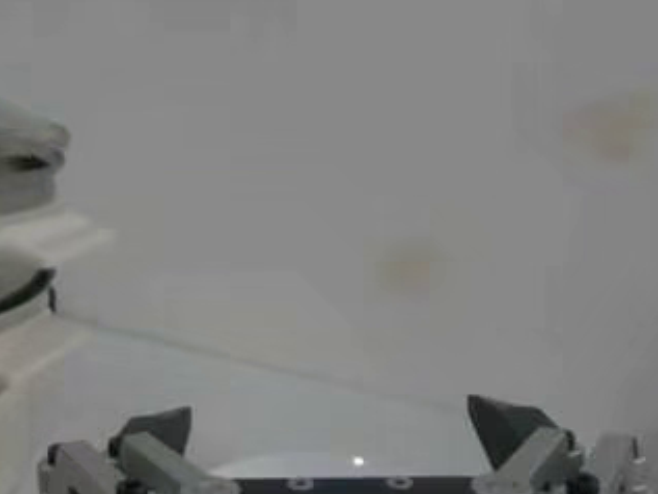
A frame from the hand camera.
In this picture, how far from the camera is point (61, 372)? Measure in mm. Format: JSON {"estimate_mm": 608}
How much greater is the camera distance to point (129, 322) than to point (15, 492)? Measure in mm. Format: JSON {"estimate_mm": 283}
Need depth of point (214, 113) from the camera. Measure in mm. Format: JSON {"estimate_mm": 667}
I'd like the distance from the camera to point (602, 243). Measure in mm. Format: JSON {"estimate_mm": 661}
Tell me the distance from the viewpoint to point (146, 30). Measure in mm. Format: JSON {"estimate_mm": 657}
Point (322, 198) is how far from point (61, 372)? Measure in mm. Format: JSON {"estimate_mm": 291}
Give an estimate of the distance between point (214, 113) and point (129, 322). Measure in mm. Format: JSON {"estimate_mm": 237}
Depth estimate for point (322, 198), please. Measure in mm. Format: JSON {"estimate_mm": 674}
